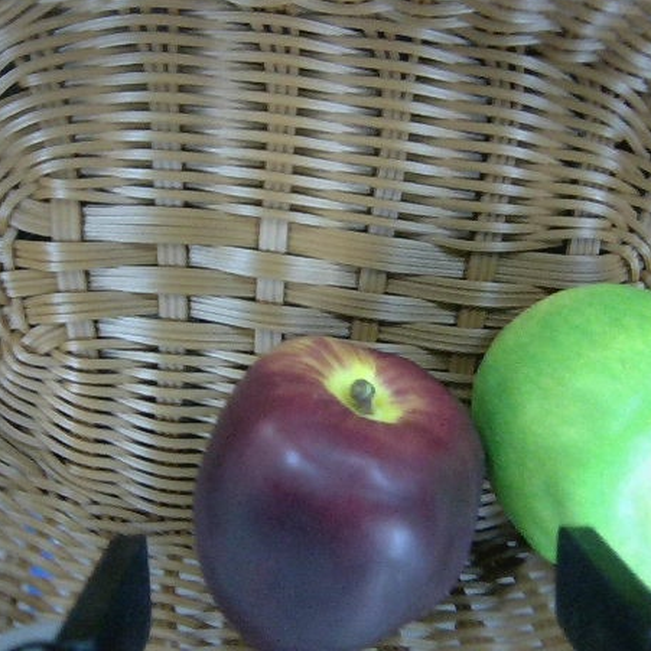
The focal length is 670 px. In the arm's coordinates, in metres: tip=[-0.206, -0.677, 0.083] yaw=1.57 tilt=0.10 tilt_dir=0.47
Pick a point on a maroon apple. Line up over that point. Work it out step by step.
Maroon apple: pixel (339, 481)
Going straight down, the gripper lands at: (349, 550)
Offset right in the image ≈ -0.003 m
Offset up in the image ≈ 0.022 m
Image right, in the arm's axes = (cos(yaw), sin(yaw)) = (cos(1.57), sin(1.57)) = (0.001, 1.000)
Image up, in the arm's axes = (-sin(yaw), cos(yaw)) = (-1.000, 0.001)
Move = offset right × image right + offset up × image up = -0.003 × (0.001, 1.000) + 0.022 × (-1.000, 0.001) = (-0.022, -0.003) m
Goal = tip + move = (-0.206, -0.677) + (-0.022, -0.003) = (-0.228, -0.680) m
Length of the move = √((-0.022)² + (-0.003)²) = 0.022 m
Lined up before the move (within 0.02 m)? 0.022 ≥ 0.02, so no
